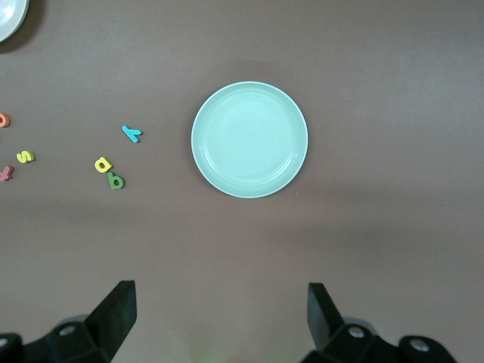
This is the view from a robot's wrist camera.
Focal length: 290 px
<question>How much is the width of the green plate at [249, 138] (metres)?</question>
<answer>0.200 m</answer>
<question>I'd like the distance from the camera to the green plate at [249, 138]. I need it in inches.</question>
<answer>20.4 in</answer>
